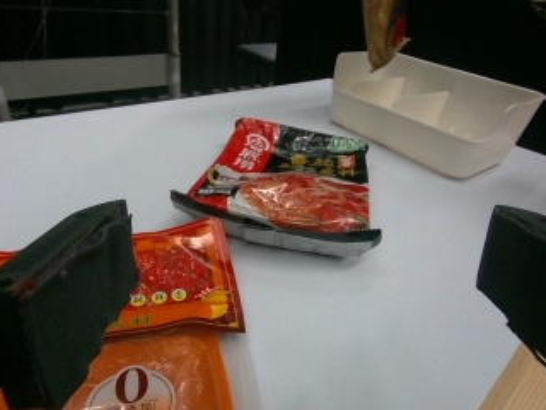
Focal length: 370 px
Prompt: Has the tray seen at x=456, y=142 got more than 20 cm of space between it and the camera? (yes/no)
Response: Yes

Prompt: Depth reading at the point at x=376, y=289?
Response: 26.0 cm

Prompt: Which is closer: the point at x=249, y=207, the point at x=251, y=352?
Response: The point at x=251, y=352

Prompt: Give the depth of the point at x=86, y=286 relative to the camera.
Response: 6.7 cm

Prompt: How far does the camera sit from the point at x=383, y=373?
Response: 20.4 cm

Prompt: The point at x=499, y=279 or the point at x=246, y=373, farther from camera?
Response: The point at x=246, y=373

Prompt: Give the 3D distance separating the tray seen at x=456, y=142 and the point at x=383, y=373.
Response: 28.6 cm

